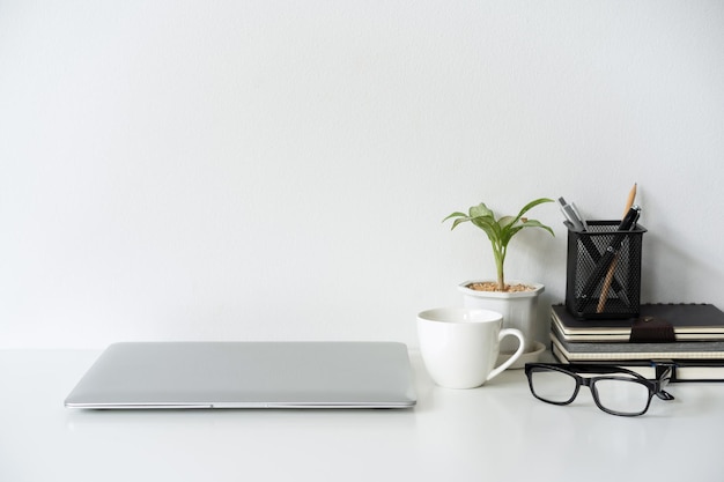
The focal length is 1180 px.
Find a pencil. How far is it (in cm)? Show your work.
Location: (614, 260)
Opposite edges: (599, 312), (635, 183)
Size in the image = sqrt((635 - 599)^2 + (312 - 183)^2) = 134 px
True size ≈ 14.0 cm
Depth = focal length * true size / size in the image = 1180 * 14.0 / 134 = 123.3 cm
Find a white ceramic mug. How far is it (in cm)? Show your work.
Location: (464, 346)
Opposite edges: (420, 341), (523, 350)
Size in the image = sqrt((523 - 420)^2 + (350 - 341)^2) = 103 px
True size ≈ 10.2 cm
Depth = focal length * true size / size in the image = 1180 * 10.2 / 103 = 116.9 cm
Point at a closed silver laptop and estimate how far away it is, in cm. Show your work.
Location: (249, 373)
Opposite edges: (72, 391), (408, 373)
Size in the image = sqrt((408 - 72)^2 + (391 - 373)^2) = 336 px
True size ≈ 33.1 cm
Depth = focal length * true size / size in the image = 1180 * 33.1 / 336 = 116.2 cm
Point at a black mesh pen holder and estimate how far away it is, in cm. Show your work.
Location: (604, 271)
Opposite edges: (600, 318), (606, 221)
Size in the image = sqrt((606 - 600)^2 + (318 - 221)^2) = 97 px
True size ≈ 10.2 cm
Depth = focal length * true size / size in the image = 1180 * 10.2 / 97 = 124.1 cm
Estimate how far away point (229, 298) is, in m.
1.321
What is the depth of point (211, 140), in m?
1.305
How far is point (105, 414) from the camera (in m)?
1.108
